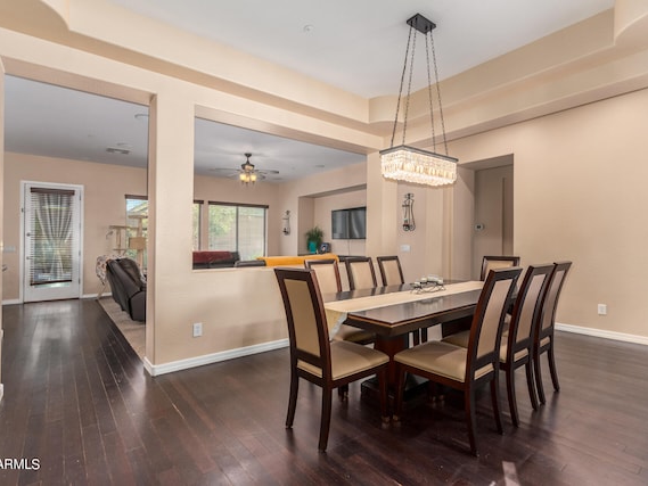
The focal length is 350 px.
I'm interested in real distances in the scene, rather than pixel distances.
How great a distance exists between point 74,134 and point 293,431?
5.83 m

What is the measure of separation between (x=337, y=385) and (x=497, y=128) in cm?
414

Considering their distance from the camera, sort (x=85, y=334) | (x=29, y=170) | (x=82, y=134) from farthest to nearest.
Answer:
(x=29, y=170), (x=82, y=134), (x=85, y=334)

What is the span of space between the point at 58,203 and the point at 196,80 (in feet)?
18.2

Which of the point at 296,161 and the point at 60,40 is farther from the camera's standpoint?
the point at 296,161

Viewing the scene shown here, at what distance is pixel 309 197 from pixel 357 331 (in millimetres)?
7168

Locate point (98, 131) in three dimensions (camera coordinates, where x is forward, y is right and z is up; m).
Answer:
(5.45, -3.50, 1.73)

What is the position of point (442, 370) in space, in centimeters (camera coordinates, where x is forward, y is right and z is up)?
(207, 70, -75)

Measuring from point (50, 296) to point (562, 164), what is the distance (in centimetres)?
903

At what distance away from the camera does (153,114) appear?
129 inches

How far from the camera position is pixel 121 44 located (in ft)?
9.11

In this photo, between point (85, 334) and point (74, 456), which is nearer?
point (74, 456)

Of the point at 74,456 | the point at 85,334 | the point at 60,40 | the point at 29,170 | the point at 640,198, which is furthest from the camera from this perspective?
the point at 29,170

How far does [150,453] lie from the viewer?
197cm

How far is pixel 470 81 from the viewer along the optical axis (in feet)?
13.1

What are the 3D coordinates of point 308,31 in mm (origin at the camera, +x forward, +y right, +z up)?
(3161, -143, 1908)

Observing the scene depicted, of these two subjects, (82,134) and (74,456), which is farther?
(82,134)

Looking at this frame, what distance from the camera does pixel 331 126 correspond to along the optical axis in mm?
4563

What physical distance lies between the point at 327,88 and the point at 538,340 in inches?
134

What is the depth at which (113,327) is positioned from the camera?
486 cm

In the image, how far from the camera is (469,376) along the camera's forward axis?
1.96m

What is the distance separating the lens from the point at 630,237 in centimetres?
389

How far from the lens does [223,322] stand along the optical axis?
3.57m
